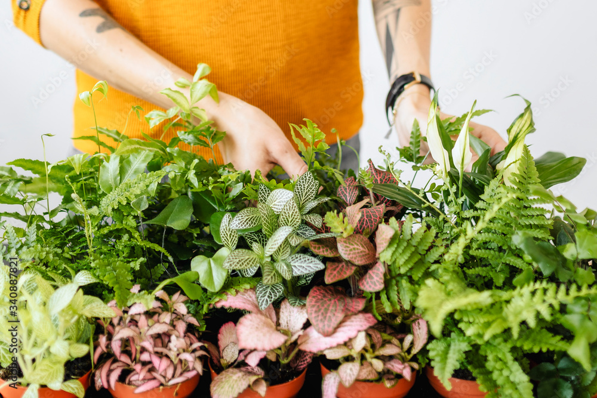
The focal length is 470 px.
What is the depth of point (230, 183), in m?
0.61
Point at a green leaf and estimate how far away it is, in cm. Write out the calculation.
Location: (175, 213)
Edges: (145, 223), (192, 204)
Size in pixels = √((192 − 145)² + (223 − 204)²) = 51 px
Real size ≈ 6.2 cm
Distance from the camera = focal length × real size / size in pixels = 470 × 6.2 / 51 = 57.1 cm
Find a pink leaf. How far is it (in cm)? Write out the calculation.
Location: (338, 334)
Edges: (300, 346), (375, 318)
Size in pixels = √((375 − 300)² + (346 − 318)²) = 80 px
Real size ≈ 8.5 cm
Distance from the camera = focal length × real size / size in pixels = 470 × 8.5 / 80 = 49.9 cm
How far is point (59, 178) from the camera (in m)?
0.64
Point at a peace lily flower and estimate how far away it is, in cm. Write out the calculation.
Location: (437, 141)
Edges: (436, 93), (444, 178)
Size in pixels = √((444 − 436)² + (178 − 93)²) = 85 px
Real size ≈ 10.0 cm
Distance from the camera = focal length × real size / size in pixels = 470 × 10.0 / 85 = 55.3 cm
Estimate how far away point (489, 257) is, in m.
0.51
